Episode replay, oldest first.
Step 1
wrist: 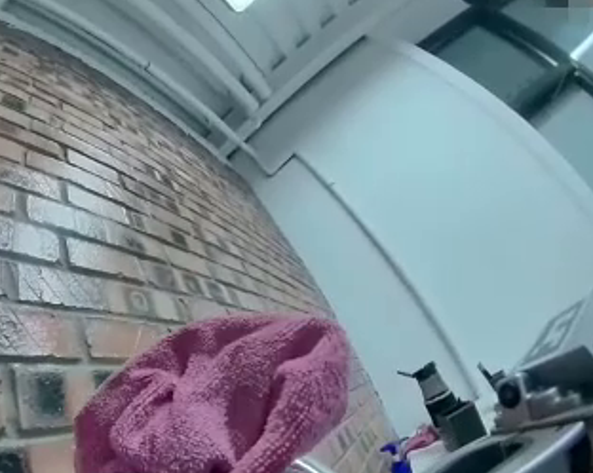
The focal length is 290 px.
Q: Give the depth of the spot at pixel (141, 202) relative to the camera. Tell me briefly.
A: Estimated at 51.2 cm.
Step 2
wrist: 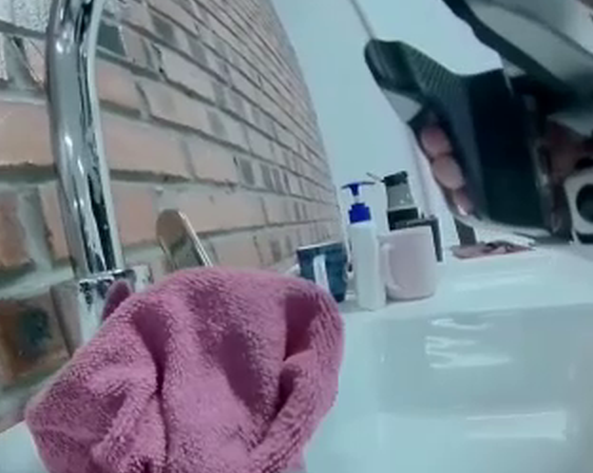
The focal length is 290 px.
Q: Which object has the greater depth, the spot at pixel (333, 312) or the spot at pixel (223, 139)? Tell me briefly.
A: The farther one is the spot at pixel (223, 139).
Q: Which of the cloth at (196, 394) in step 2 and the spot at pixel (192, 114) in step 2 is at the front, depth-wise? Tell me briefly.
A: Should be the cloth at (196, 394) in step 2.
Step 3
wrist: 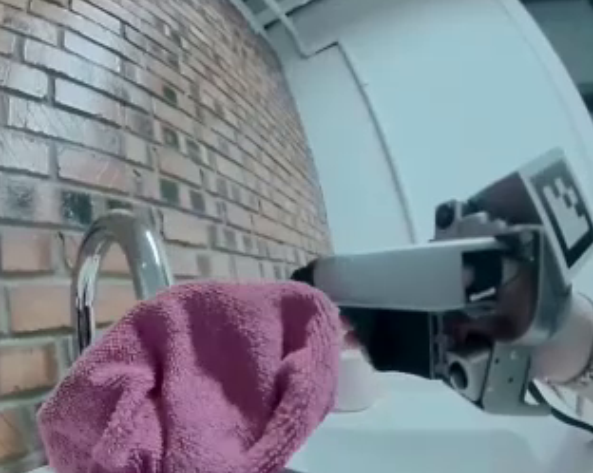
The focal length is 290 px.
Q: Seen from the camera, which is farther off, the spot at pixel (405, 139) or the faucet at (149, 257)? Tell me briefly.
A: The spot at pixel (405, 139).
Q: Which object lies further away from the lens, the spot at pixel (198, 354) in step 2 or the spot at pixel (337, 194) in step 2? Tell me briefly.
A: My answer is the spot at pixel (337, 194) in step 2.
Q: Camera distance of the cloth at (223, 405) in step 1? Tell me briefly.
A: Somewhere near 7.2 cm.
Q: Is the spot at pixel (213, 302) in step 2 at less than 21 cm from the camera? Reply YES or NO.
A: YES
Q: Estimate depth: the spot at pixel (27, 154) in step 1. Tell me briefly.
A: Looks like 31.2 cm.
